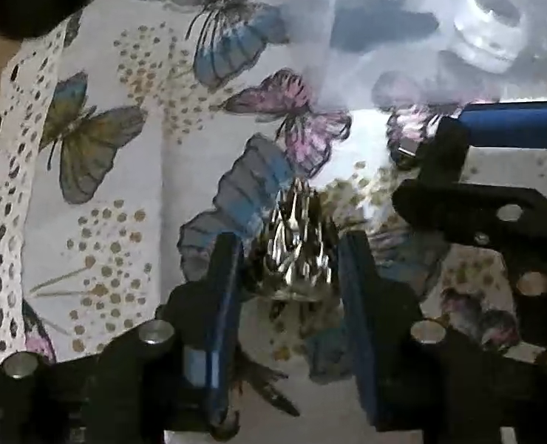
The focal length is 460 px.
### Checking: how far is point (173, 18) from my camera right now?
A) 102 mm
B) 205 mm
B)

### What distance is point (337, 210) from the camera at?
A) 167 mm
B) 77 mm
A)

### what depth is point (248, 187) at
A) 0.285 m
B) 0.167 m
B)

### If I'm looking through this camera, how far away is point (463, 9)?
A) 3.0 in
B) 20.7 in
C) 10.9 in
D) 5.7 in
D)

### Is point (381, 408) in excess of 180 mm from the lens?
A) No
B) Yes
A)

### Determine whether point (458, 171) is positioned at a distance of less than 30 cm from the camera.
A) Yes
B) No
A)

